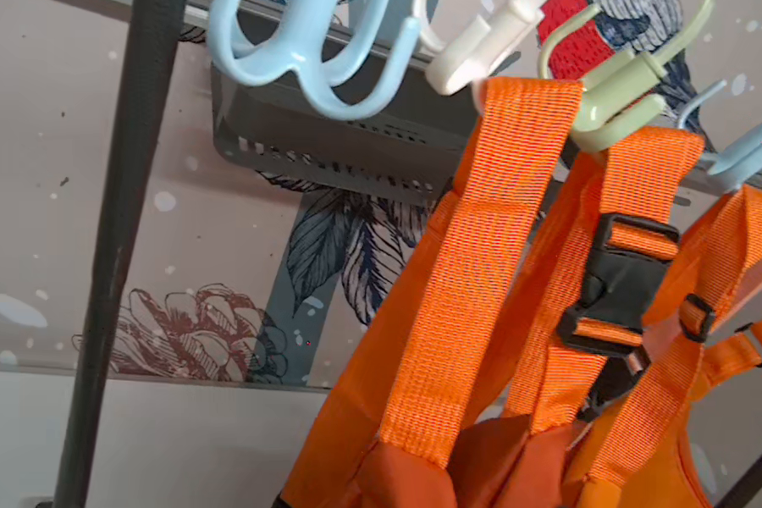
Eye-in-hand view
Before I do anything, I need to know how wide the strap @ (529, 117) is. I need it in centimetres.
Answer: In reality, the strap @ (529, 117) is 3.5 cm wide.
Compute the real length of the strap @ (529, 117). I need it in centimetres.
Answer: Measured end to end, the strap @ (529, 117) is approximately 17.8 cm.
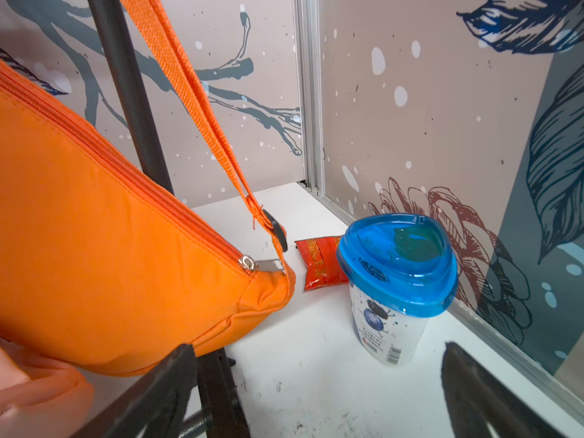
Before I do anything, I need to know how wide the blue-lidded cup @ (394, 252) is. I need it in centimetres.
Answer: In reality, the blue-lidded cup @ (394, 252) is 8.9 cm wide.
